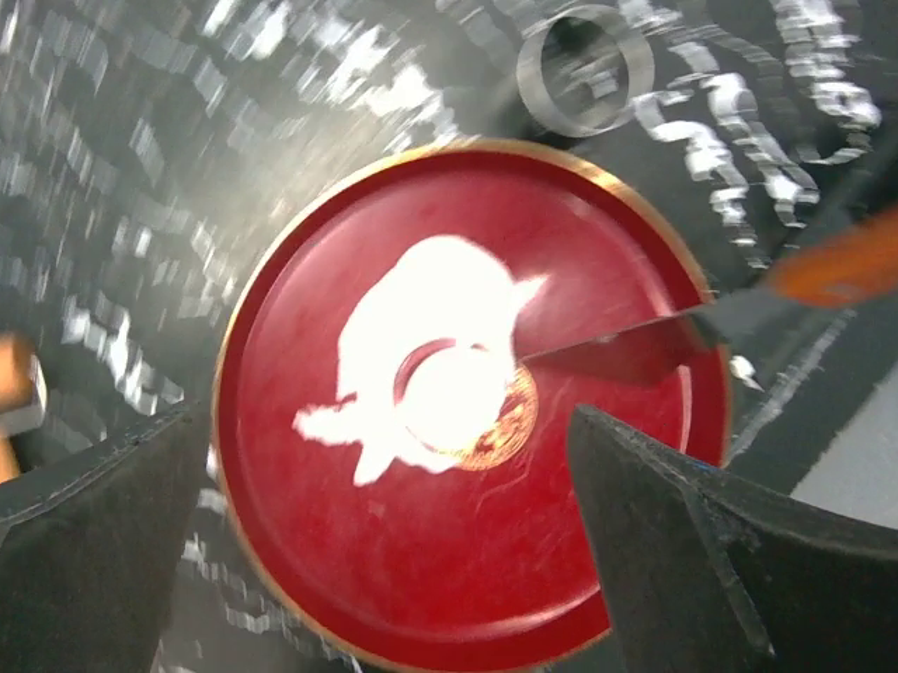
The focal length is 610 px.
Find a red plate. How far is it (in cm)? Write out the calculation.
Location: (486, 237)
Opposite edges: (315, 626), (612, 178)
Span in pixels = sqrt((612 - 315)**2 + (626 - 178)**2) = 538 px
Real span ~ 30.3 cm
Depth = focal length * real span / span in pixels = 610 * 30.3 / 538 = 34.4 cm
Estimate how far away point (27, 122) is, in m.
0.315
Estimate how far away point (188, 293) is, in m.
0.333
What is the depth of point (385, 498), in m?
0.353
